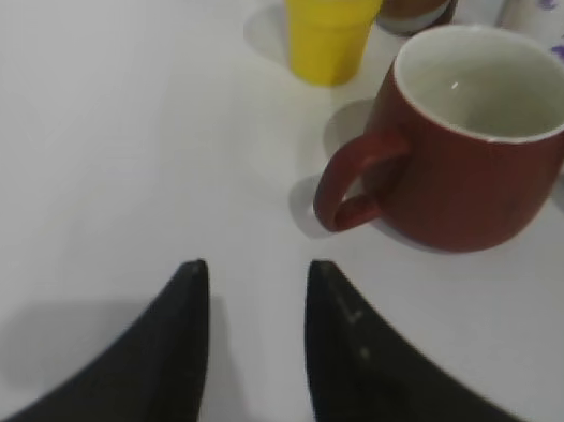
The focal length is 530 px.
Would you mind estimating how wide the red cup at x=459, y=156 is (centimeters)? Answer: It measures about 8.8 centimeters.
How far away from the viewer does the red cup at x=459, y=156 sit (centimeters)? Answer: Depth: 21.6 centimeters.
